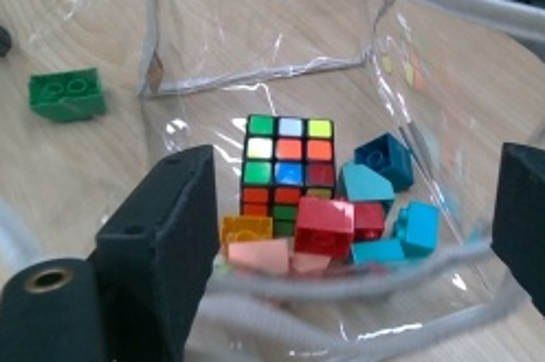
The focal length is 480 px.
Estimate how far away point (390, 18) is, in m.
0.494
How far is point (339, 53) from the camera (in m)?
0.449
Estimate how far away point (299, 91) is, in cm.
41.0
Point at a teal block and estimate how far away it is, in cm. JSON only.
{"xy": [418, 216], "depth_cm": 30.7}
